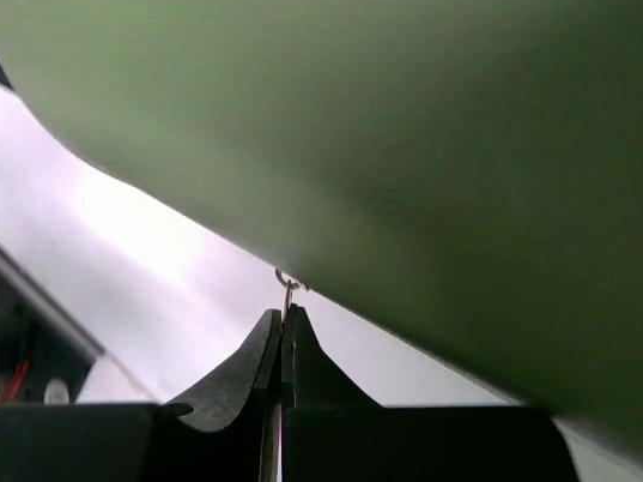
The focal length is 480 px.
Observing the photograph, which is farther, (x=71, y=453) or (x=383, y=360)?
(x=383, y=360)

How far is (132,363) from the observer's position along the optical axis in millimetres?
351

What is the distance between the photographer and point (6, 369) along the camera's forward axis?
38.4 cm

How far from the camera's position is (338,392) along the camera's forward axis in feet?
0.265

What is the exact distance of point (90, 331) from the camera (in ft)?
1.236

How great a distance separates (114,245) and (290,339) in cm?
31.7

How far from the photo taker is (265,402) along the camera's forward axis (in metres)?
0.077

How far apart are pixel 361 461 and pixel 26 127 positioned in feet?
1.800

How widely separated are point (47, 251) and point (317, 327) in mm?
282

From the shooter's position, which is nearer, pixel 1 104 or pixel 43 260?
pixel 43 260

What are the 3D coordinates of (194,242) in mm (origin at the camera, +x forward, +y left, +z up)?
(347, 94, -2)

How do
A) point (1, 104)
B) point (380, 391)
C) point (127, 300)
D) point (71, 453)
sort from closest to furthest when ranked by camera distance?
point (71, 453), point (380, 391), point (127, 300), point (1, 104)

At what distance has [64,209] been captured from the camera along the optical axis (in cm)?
42.0

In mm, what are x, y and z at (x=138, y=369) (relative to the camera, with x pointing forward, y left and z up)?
(347, 138, -97)

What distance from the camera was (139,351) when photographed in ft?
1.149

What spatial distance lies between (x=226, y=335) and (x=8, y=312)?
0.223m

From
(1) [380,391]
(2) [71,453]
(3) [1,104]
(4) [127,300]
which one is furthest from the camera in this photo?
(3) [1,104]

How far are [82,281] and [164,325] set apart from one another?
104mm

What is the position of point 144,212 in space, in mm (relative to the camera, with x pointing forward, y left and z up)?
(375, 142, 22)

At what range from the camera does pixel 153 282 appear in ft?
1.172

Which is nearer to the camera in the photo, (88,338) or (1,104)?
(88,338)

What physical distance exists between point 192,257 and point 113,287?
83 mm

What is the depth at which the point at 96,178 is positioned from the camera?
408mm
